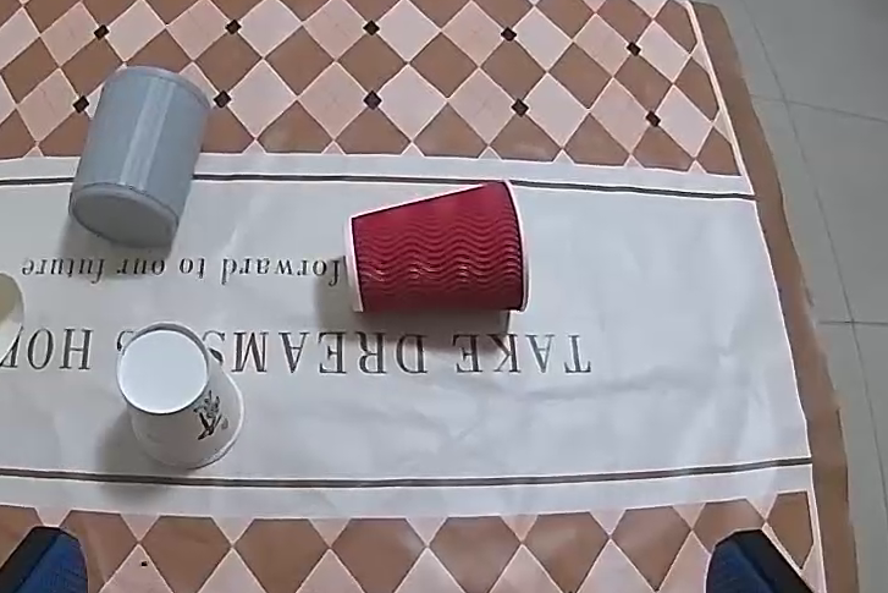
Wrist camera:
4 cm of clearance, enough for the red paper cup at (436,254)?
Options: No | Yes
No

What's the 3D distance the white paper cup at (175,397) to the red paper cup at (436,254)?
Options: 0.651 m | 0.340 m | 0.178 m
0.178 m

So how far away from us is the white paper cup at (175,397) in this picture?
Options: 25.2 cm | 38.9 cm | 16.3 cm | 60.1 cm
38.9 cm

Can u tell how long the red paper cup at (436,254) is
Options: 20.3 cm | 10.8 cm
10.8 cm

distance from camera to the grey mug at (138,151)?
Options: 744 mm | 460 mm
460 mm

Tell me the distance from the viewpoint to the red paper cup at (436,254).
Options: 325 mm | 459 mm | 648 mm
459 mm

